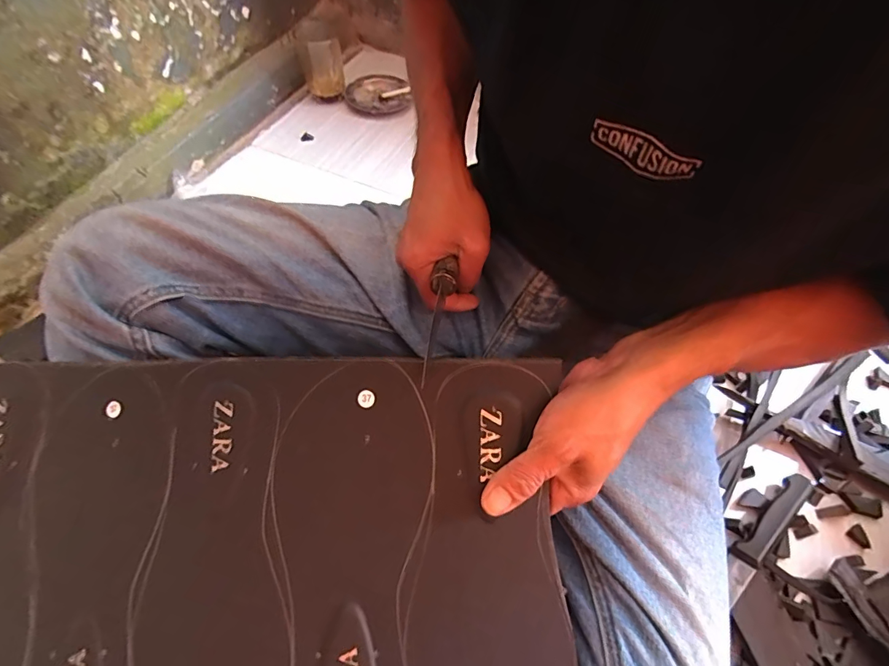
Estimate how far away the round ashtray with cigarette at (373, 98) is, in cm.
77.6
